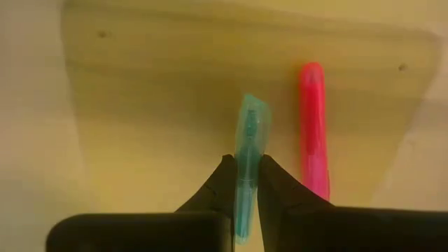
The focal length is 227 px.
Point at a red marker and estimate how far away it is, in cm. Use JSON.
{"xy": [313, 126], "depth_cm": 10.9}
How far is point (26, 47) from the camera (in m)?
0.100
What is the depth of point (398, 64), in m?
0.103
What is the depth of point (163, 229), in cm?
3.5
